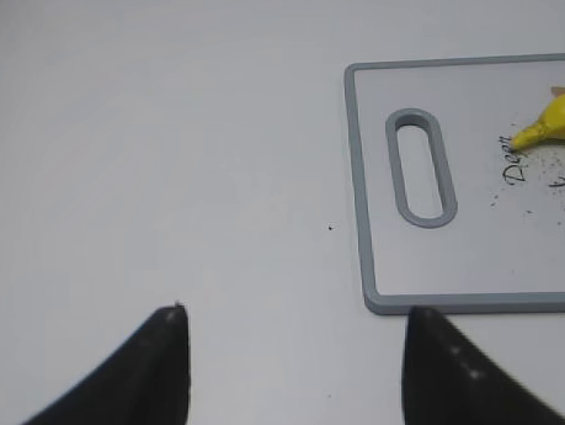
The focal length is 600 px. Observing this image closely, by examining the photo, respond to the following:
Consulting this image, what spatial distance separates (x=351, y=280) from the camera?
0.39 metres

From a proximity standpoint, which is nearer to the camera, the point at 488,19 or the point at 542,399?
the point at 542,399

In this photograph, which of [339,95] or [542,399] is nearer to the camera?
[542,399]

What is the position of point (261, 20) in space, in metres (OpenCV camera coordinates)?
(-0.019, -0.177, 0.552)

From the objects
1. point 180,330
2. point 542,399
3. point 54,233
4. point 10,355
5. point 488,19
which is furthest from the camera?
point 488,19

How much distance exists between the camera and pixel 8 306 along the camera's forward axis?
39.0 centimetres

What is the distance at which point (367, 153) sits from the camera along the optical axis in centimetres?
44.4

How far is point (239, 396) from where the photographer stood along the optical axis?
0.35 m

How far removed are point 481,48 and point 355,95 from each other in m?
0.12

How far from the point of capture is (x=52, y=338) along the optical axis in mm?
375

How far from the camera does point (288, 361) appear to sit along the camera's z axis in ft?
1.17

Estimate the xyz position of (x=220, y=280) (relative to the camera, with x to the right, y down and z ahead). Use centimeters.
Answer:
(-4.0, 4.4, 39.1)

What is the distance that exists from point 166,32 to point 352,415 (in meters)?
0.38

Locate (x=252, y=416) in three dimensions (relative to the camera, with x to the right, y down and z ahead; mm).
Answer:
(-16, 113, 339)

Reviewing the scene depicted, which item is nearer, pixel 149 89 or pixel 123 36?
pixel 149 89

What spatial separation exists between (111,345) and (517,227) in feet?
0.88

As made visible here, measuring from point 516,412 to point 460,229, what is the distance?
33.0 cm

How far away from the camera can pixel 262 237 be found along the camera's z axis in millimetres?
410

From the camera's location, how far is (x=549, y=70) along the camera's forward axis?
480 millimetres

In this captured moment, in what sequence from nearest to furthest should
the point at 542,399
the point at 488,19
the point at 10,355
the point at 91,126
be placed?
the point at 542,399 → the point at 10,355 → the point at 91,126 → the point at 488,19

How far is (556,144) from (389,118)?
12.0 centimetres

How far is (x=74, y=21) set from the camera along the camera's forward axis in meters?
0.57

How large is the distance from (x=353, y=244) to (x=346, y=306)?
0.150ft
